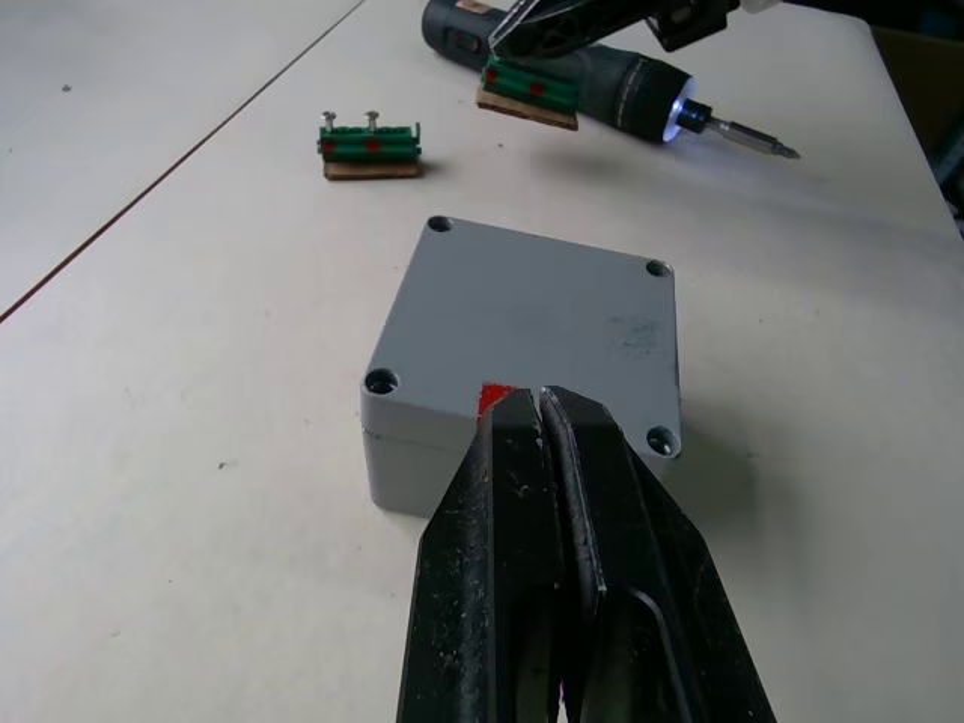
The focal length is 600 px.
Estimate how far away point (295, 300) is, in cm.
23.0
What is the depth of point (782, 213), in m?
0.308
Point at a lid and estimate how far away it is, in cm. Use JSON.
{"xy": [539, 318], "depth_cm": 16.2}
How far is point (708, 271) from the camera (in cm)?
27.0
